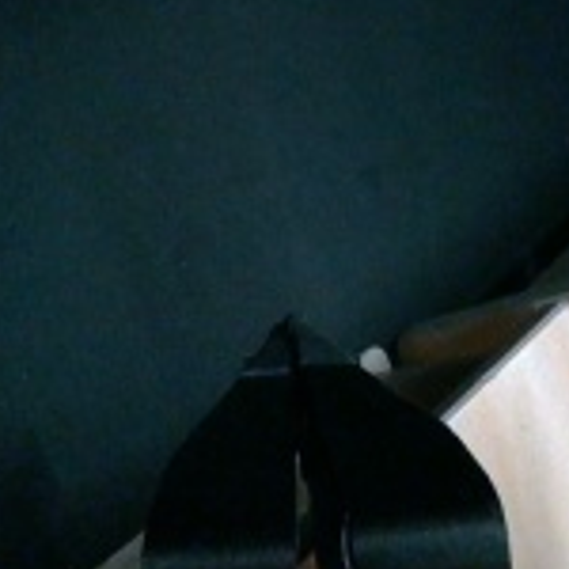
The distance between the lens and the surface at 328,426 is 4 inches.
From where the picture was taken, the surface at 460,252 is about 11 inches away.
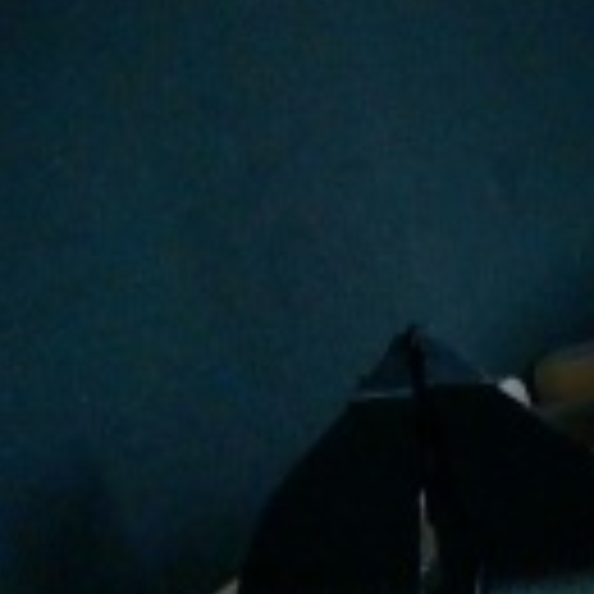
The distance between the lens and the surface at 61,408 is 8 inches.
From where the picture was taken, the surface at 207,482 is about 8 inches away.
